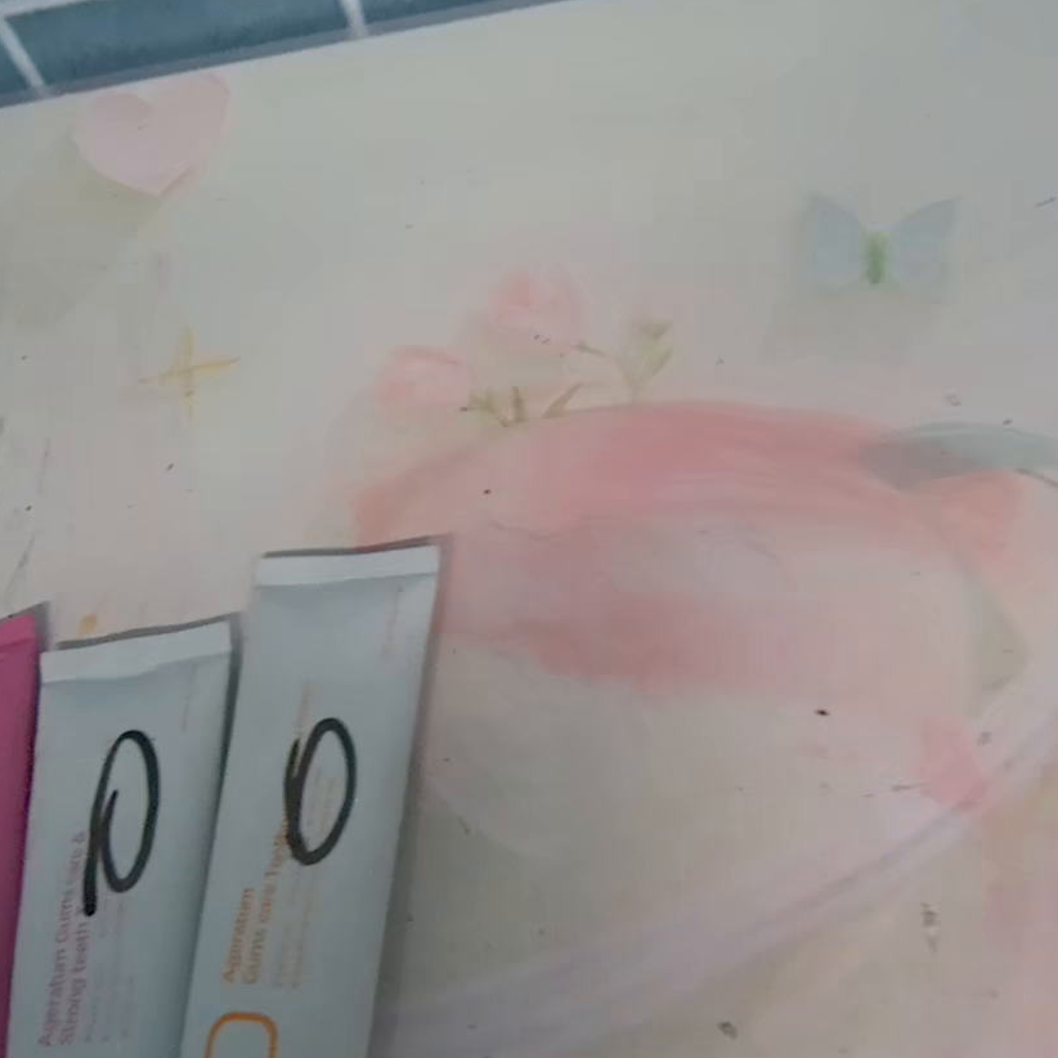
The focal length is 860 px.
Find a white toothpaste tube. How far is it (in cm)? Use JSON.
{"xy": [343, 609], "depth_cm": 21.2}
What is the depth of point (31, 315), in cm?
25.8
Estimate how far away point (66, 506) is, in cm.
23.5
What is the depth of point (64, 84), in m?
0.319
